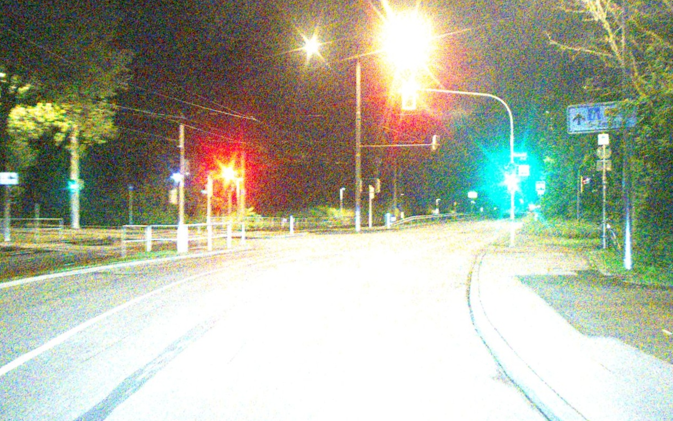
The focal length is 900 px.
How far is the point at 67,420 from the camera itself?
21.2 feet

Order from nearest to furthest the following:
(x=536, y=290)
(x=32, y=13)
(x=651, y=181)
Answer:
(x=536, y=290) → (x=651, y=181) → (x=32, y=13)

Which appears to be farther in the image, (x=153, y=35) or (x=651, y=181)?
(x=153, y=35)

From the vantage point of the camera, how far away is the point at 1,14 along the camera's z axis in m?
40.9

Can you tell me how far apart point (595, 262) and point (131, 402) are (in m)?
17.4

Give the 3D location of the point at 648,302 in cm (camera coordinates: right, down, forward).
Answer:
(486, 137, 1404)

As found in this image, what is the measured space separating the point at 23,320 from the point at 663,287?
37.0 ft

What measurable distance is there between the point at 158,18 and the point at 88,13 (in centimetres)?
2905

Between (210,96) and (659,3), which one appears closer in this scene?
(659,3)

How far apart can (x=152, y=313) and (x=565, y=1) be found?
1395 centimetres

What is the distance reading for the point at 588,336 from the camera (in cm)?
1018

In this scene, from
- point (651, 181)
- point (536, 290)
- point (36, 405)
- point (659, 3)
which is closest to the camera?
point (36, 405)

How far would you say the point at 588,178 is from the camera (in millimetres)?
50183

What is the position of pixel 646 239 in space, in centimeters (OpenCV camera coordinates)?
(751, 66, 2189)

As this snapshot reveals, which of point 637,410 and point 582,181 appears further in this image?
point 582,181

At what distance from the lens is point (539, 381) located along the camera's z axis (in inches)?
307

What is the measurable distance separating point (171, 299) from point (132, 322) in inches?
112

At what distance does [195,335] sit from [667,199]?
12575mm

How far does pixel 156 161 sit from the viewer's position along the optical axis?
69655 millimetres

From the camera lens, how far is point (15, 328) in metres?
11.2

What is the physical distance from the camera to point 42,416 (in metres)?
6.56

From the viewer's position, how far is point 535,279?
18.4m

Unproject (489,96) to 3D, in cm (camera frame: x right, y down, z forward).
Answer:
(587, -416, 3447)
